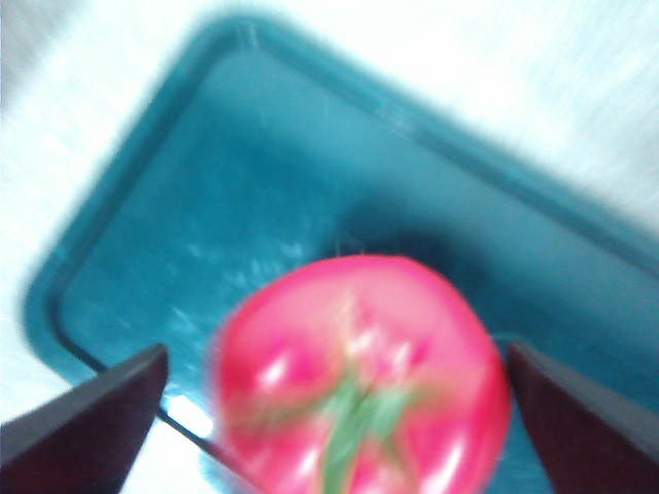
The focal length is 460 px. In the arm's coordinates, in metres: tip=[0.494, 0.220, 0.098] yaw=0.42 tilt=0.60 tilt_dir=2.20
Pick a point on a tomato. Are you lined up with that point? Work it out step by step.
Tomato: at (360, 381)
Where the gripper would land if it went straight down: (341, 357)
Offset right in the image ≈ 0.008 m
Offset up in the image ≈ -0.005 m
Image right, in the arm's axes = (cos(yaw), sin(yaw)) = (cos(0.42), sin(0.42)) = (0.913, 0.408)
Image up, in the arm's axes = (-sin(yaw), cos(yaw)) = (-0.408, 0.913)
Move = offset right × image right + offset up × image up = 0.008 × (0.913, 0.408) + (-0.005) × (-0.408, 0.913) = (0.009, -0.001) m
Target = tip + move = (0.494, 0.220) + (0.009, -0.001) = (0.503, 0.219) m
Distance to move = √(0.009² + (-0.001)²) = 0.009 m
Lined up (within 0.02 m)? 0.009 < 0.02, so yes
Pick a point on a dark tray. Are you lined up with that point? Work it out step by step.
Dark tray: at (271, 160)
Where the gripper would land if it went straight down: (341, 357)
Offset right in the image ≈ -0.033 m
Offset up in the image ≈ 0.074 m
Image right, in the arm's axes = (cos(yaw), sin(yaw)) = (cos(0.42), sin(0.42)) = (0.913, 0.408)
Image up, in the arm's axes = (-sin(yaw), cos(yaw)) = (-0.408, 0.913)
Move = offset right × image right + offset up × image up = -0.033 × (0.913, 0.408) + 0.074 × (-0.408, 0.913) = (-0.060, 0.054) m
Target = tip + move = (0.494, 0.220) + (-0.060, 0.054) = (0.434, 0.274) m
Distance to move = √((-0.060)² + 0.054²) = 0.081 m
Lined up (within 0.02 m)? 0.081 ≥ 0.02, so no
